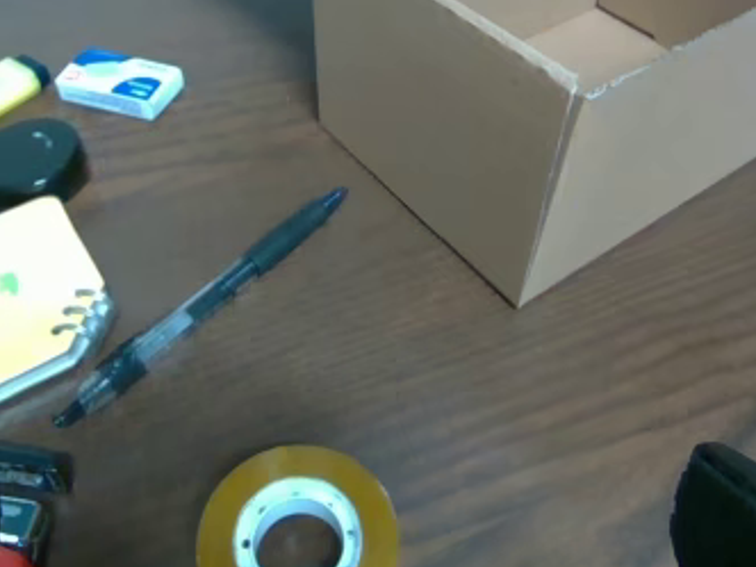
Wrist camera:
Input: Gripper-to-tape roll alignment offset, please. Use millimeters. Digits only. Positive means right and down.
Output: [-11, 90]
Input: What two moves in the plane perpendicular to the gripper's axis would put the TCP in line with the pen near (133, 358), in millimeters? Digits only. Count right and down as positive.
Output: [-68, 84]
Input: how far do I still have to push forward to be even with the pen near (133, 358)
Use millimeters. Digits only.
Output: 138
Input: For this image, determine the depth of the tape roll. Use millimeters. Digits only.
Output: 214
